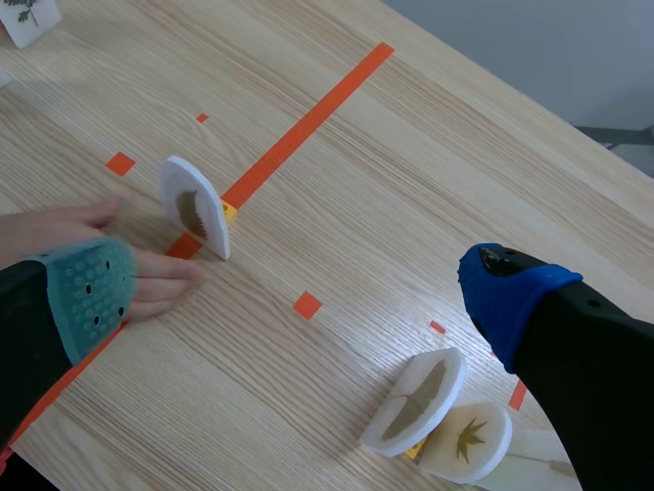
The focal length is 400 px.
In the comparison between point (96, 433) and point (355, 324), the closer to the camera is point (96, 433).
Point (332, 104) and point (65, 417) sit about thirty-seven centimetres from each other.
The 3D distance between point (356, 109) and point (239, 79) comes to thirteen centimetres.
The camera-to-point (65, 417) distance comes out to twenty-eight centimetres.
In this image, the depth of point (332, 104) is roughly forty-four centimetres.
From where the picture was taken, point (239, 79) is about forty-three centimetres away.
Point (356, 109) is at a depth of forty-four centimetres.
